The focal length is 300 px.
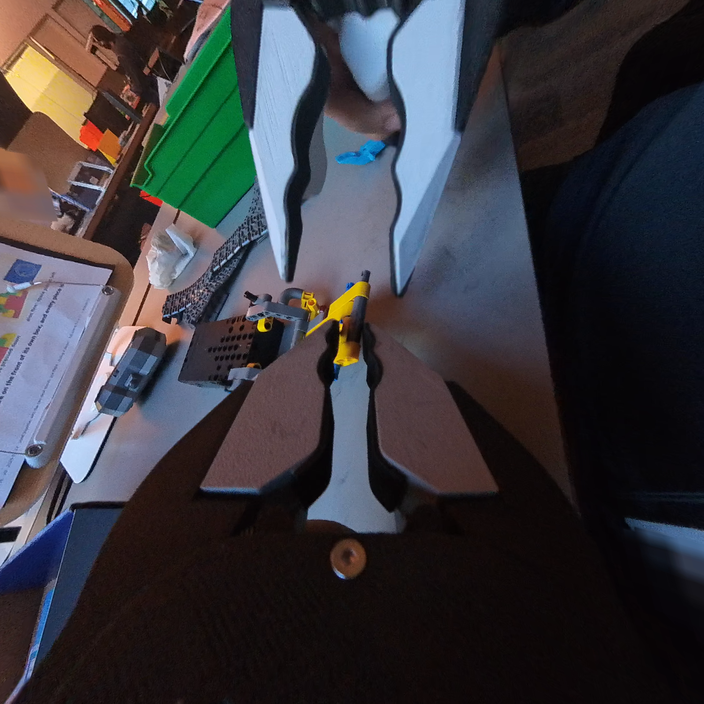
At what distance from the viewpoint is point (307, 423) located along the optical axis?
0.261 ft

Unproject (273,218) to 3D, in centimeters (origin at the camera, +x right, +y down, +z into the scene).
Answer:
(-3.6, -6.2, 13.7)

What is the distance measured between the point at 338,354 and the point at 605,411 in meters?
0.120

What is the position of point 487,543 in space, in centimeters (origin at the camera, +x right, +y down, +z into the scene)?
(2.5, 3.6, 5.5)

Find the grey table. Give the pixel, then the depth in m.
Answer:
[438, 266], 0.172 m

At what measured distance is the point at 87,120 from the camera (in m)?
3.339

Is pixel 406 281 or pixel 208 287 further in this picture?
pixel 208 287

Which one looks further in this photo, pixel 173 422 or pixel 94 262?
pixel 94 262

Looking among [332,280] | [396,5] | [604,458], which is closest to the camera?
[396,5]

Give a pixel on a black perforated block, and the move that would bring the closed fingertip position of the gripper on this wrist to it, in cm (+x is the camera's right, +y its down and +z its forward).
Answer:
[228,350], offset (-9.5, 1.4, 7.5)

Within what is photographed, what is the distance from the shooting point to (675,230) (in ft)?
0.358

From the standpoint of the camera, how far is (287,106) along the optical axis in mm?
122

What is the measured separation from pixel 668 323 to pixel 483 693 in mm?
132

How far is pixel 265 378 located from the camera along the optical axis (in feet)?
0.315

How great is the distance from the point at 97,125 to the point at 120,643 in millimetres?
5045

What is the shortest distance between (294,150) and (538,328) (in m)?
0.130

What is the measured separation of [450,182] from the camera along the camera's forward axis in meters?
0.189

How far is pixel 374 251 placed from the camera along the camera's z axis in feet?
0.691

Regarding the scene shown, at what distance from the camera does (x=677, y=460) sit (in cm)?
10.5
